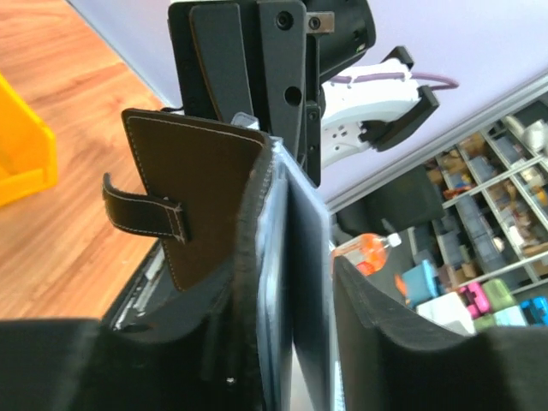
what depth is point (536, 243) at
=> 400.8cm.
Along the viewing direction, how far away is point (348, 19)?
=> 24.1cm.
How far into the scene is point (14, 110), counting from the camera?
=> 43.7cm.
